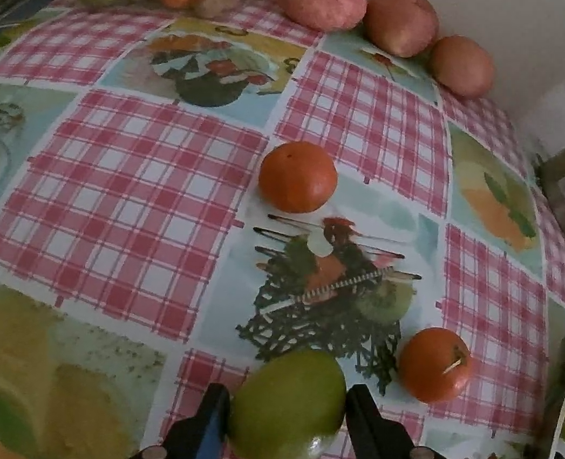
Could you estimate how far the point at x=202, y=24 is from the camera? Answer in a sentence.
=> The distance from the camera to the point at x=202, y=24 is 9.3 in.
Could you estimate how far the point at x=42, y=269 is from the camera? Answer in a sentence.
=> The distance from the camera to the point at x=42, y=269 is 4.8 in.
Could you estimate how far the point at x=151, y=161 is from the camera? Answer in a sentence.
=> The distance from the camera to the point at x=151, y=161 is 6.4 in.
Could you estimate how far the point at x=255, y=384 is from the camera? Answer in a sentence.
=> The distance from the camera to the point at x=255, y=384 is 3.9 in.
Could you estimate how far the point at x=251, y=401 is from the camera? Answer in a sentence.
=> The distance from the camera to the point at x=251, y=401 is 3.7 in.
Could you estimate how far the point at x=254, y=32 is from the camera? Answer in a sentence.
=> The distance from the camera to the point at x=254, y=32 is 9.6 in.
